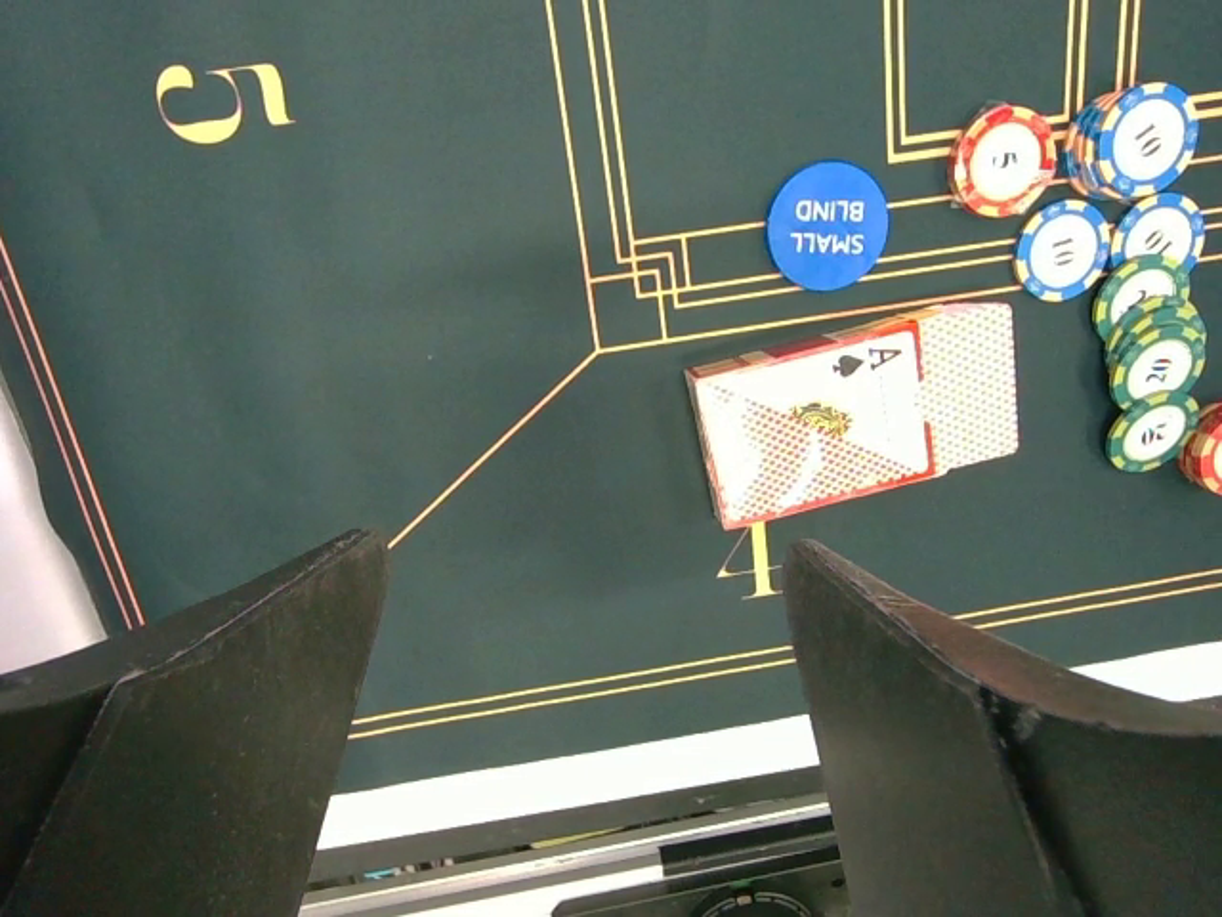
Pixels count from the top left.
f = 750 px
If y increases upward from the bottom of the image, is the y of the green chip located at (1148, 434) minus the y of the red-edged chip located at (1003, 161) positive or negative? -> negative
Suppose the planner mirrors the frame horizontally. Which side, right or left, holds the green chip located at (1148, 434)? -> left
